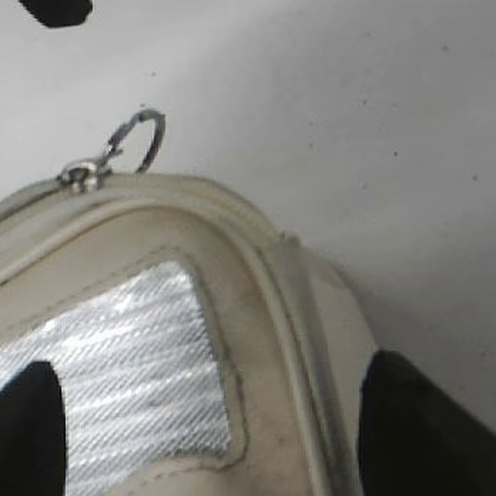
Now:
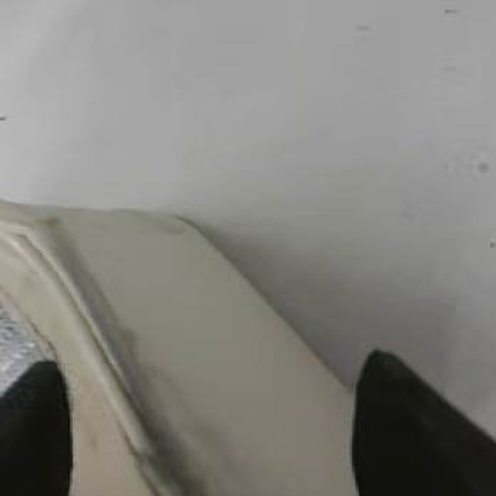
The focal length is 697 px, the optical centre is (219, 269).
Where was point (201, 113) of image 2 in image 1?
[378, 152]
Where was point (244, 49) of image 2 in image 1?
[444, 101]
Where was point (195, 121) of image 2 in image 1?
[369, 159]
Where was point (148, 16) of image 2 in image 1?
[353, 42]
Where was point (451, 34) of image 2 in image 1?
out of view
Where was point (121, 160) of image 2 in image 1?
[278, 175]
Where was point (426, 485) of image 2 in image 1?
on the gripper
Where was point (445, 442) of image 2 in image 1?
on the gripper
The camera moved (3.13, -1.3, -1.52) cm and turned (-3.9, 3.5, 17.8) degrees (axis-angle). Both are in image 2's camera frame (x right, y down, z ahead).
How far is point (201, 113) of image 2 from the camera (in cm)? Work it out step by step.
Same point in image 1: (378, 152)
Lens distortion: small
With the camera's turn undone = (378, 152) rotated by (3.9, -3.5, -17.8) degrees = (286, 68)
Disparity in x = 286 - 201 = 85 px
Pixels from centre = 286 - 219 = 67 px
Depth = (focal length * move right - pixels from centre * move ahead) / disparity = (697 * 3.13 - 67 * (-1.52)) / 85 = (2181.61 - (-101.84)) / 85 = 2283.45 / 85 = 26.9 cm
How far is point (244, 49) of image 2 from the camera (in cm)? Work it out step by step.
Same point in image 1: (444, 101)
Lens distortion: small
With the camera's turn undone = (444, 101) rotated by (3.9, -3.5, -17.8) degrees = (333, -2)
Disparity in x = 333 - 244 = 89 px
Pixels from centre = 333 - 219 = 114 px
Depth = (focal length * move right - pixels from centre * move ahead) / disparity = (697 * 3.13 - 114 * (-1.52)) / 89 = (2181.61 - (-173.28)) / 89 = 2354.89 / 89 = 26.5 cm
